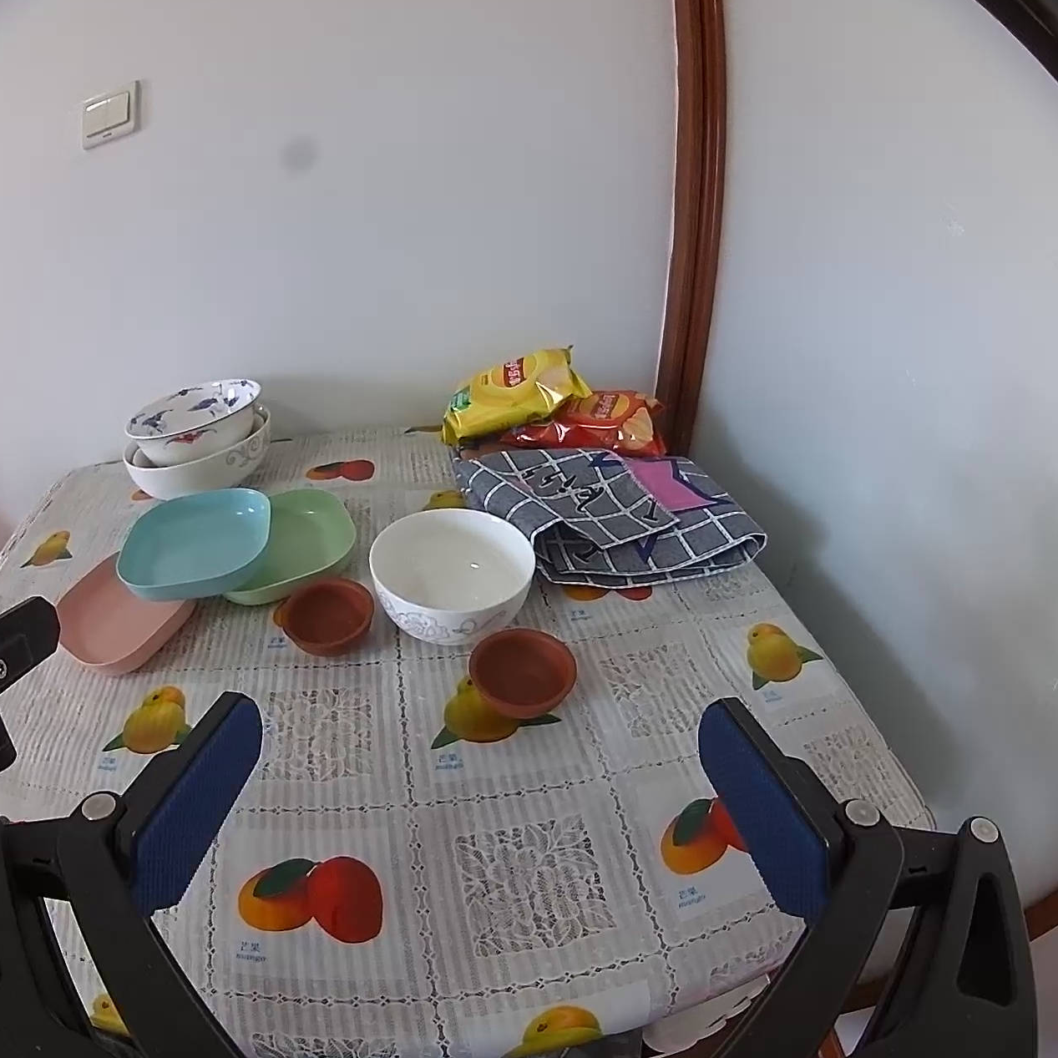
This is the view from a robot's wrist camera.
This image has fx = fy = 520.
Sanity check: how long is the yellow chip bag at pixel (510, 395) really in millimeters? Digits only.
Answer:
166
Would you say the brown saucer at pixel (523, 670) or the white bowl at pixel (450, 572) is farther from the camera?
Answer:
white bowl
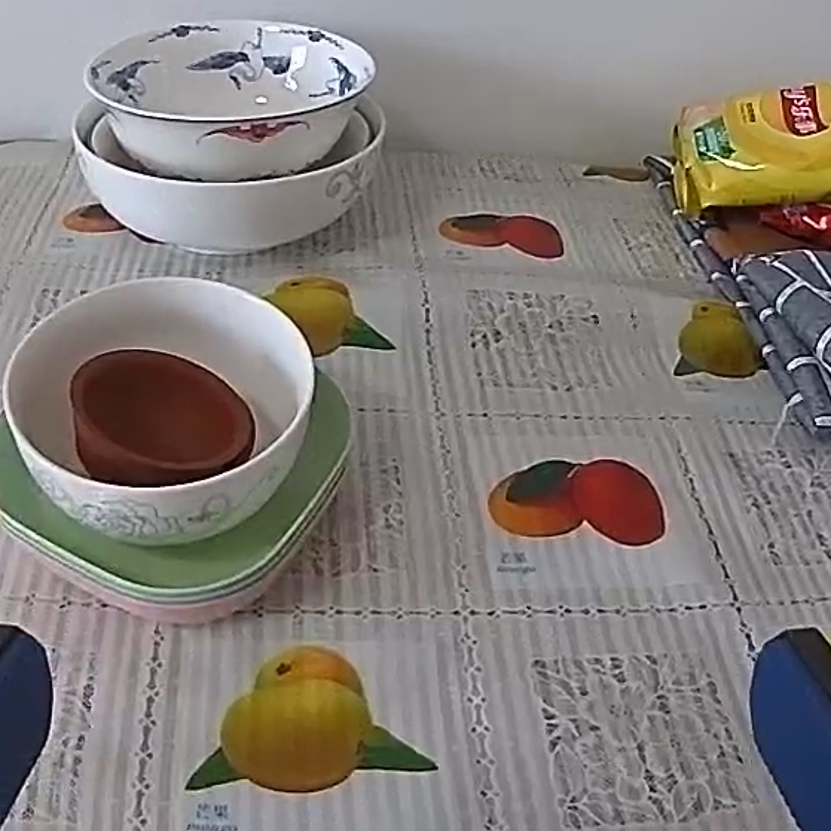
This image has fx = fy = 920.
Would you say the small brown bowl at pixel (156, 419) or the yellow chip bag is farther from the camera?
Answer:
yellow chip bag
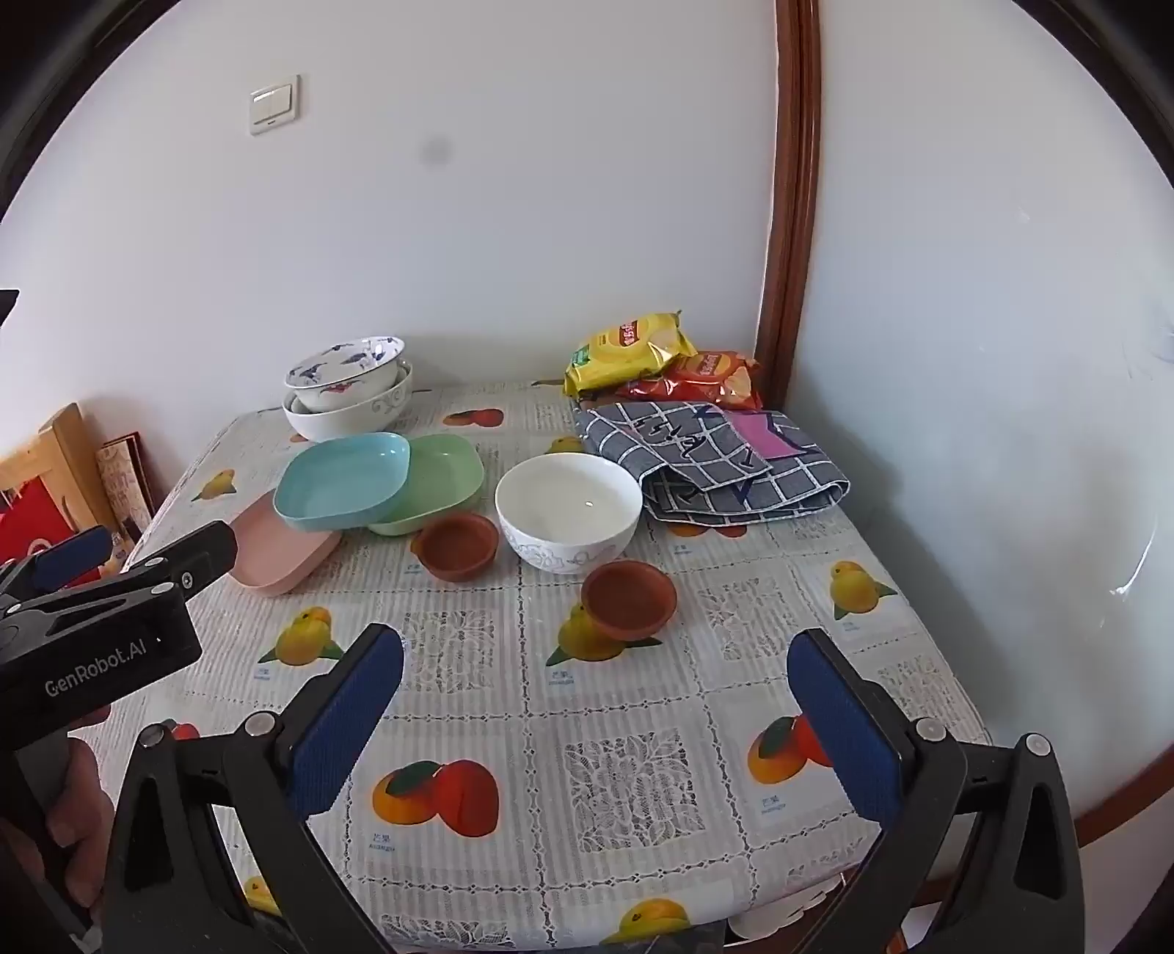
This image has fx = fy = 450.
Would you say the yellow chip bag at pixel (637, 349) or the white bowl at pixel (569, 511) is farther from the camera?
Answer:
yellow chip bag
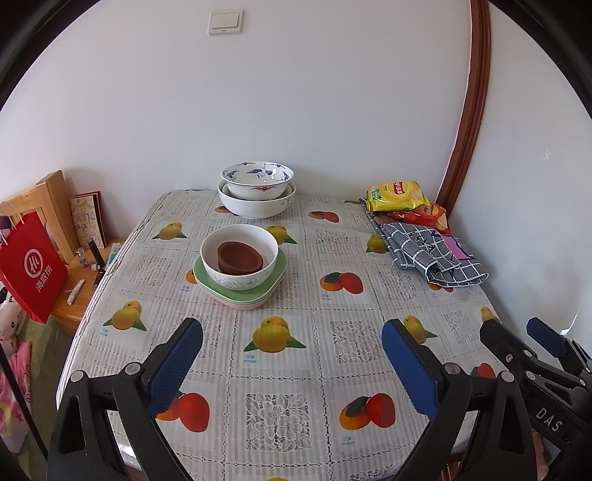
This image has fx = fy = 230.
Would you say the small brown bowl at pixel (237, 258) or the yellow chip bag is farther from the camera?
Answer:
yellow chip bag
